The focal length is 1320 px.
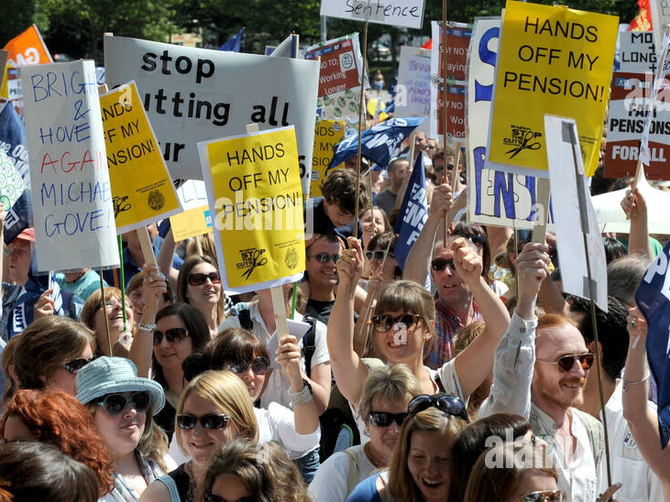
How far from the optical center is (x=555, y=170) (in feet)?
15.7

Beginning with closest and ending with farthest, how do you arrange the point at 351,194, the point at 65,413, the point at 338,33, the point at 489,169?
the point at 65,413, the point at 489,169, the point at 351,194, the point at 338,33

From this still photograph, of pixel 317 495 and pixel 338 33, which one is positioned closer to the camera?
pixel 317 495

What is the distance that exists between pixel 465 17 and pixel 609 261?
1986 inches

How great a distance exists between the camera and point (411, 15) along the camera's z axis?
29.7ft

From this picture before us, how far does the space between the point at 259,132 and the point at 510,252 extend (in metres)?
2.06

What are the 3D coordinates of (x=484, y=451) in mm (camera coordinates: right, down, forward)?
(447, 600, 3976)

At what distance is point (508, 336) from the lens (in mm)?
4797

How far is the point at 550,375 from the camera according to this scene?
16.3 feet

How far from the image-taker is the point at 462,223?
28.7 ft

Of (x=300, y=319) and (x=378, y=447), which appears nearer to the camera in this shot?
(x=378, y=447)

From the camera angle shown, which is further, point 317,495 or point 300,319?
point 300,319

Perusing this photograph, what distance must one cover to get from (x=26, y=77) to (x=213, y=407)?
2347 millimetres

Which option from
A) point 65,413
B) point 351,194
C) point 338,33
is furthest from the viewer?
point 338,33

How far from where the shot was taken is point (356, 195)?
726 centimetres

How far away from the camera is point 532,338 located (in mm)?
4814

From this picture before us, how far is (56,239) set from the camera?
6130 millimetres

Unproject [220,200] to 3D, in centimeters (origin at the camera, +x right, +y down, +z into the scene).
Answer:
(-54, -24, 623)

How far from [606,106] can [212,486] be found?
3090 mm

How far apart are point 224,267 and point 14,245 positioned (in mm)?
2090

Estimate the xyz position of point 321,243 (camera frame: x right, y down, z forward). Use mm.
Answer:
(-80, -45, 7570)

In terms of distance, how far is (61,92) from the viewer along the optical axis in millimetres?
6216

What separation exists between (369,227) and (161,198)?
2.71 m
